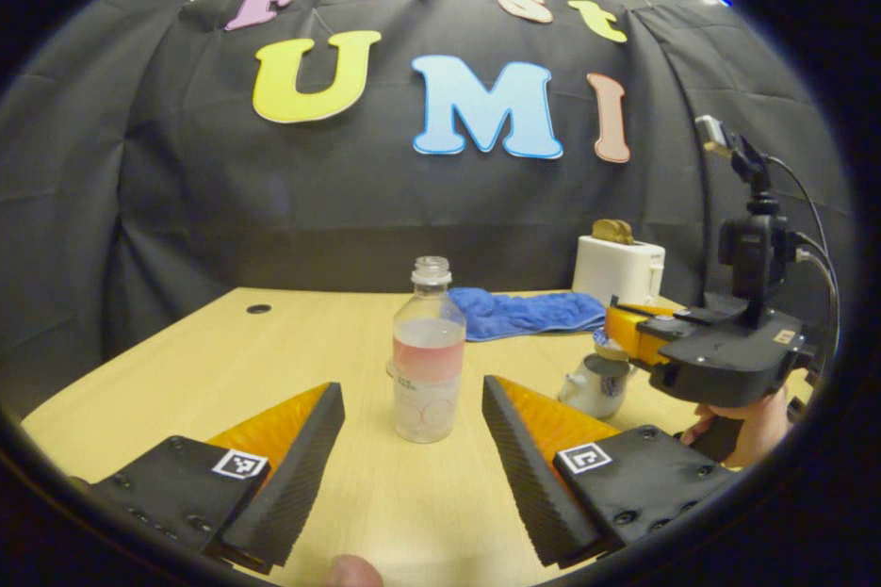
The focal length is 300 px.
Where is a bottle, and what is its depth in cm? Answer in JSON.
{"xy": [428, 362], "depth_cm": 23.5}
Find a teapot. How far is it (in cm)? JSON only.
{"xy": [595, 384], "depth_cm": 25.6}
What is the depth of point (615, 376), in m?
0.24
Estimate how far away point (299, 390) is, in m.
0.35
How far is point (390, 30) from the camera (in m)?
0.60
